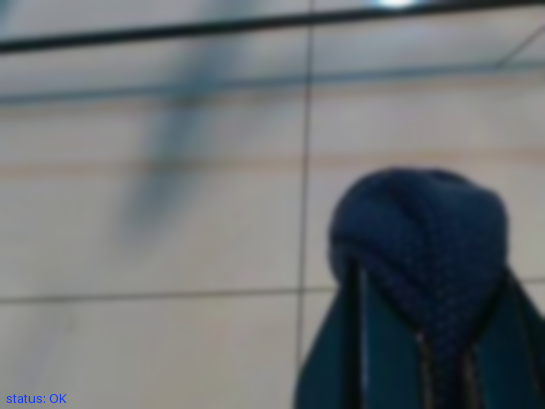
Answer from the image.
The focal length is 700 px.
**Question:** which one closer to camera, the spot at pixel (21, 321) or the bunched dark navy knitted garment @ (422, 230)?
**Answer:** the bunched dark navy knitted garment @ (422, 230)

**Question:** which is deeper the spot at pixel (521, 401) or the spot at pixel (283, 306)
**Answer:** the spot at pixel (283, 306)

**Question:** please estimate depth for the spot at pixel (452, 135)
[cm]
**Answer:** 85.6 cm

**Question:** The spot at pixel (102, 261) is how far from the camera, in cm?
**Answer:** 88.7 cm

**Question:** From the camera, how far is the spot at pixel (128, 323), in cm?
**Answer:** 84.8 cm

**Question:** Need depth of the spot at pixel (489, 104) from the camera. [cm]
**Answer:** 86.4 cm

